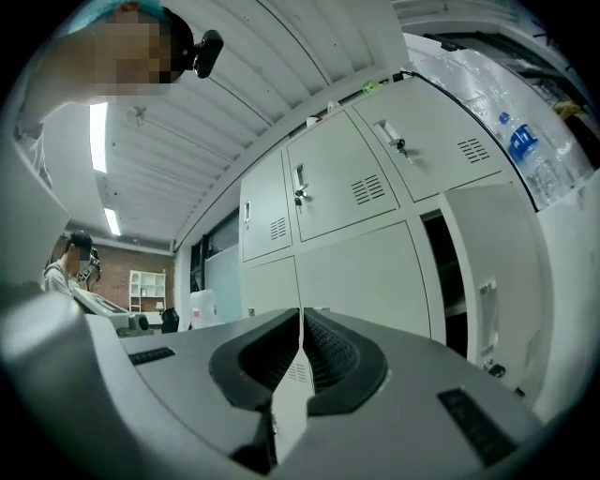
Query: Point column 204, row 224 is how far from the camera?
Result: Point column 204, row 224 has a depth from the camera of 244.2 cm.
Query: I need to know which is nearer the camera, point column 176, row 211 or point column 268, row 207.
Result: Looking at point column 176, row 211 and point column 268, row 207, what sits nearer the lens is point column 268, row 207.
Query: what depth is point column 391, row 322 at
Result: The picture puts point column 391, row 322 at a depth of 22.7 cm.
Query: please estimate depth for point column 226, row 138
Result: Measured from the camera, point column 226, row 138 is 129.7 cm away.
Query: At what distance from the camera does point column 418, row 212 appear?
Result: The camera sees point column 418, row 212 at a depth of 23.4 cm.
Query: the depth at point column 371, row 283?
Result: From where the picture was taken, point column 371, row 283 is about 26.7 cm away.
